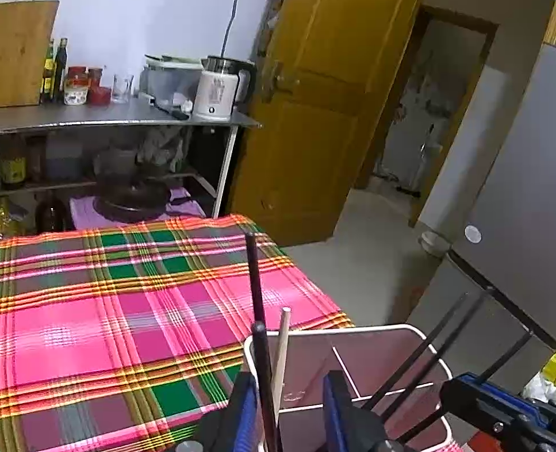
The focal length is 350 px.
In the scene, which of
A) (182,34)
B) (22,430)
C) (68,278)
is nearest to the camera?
(22,430)

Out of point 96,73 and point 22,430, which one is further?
point 96,73

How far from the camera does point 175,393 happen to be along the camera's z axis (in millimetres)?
299

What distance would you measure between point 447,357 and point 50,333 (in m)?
1.148

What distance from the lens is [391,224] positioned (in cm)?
286.6

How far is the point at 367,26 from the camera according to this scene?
1.504 metres

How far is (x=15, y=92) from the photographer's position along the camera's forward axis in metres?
1.022

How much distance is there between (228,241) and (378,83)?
5.151 feet

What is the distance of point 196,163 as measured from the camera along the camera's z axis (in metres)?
1.636

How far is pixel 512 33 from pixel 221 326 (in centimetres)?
299.6

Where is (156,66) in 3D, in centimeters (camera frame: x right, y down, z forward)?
(-47.4, -64.9, 124.8)

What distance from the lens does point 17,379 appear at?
24.4 cm

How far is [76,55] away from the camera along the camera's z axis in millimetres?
1161

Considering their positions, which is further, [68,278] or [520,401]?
[68,278]

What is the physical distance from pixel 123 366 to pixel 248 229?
35.7 cm

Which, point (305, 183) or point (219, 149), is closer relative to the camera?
point (219, 149)

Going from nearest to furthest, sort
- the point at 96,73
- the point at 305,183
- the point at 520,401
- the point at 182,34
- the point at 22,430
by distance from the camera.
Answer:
the point at 520,401 → the point at 22,430 → the point at 96,73 → the point at 182,34 → the point at 305,183

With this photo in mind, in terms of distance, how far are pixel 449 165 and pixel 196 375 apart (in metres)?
2.864

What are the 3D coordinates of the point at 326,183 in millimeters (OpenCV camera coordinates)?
(265, -242, 1955)

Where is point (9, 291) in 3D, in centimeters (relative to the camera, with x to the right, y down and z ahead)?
(-33.3, 6.3, 34.1)

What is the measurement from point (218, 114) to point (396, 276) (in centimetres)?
145.9

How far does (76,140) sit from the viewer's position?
1.249m

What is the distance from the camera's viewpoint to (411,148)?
3688 mm
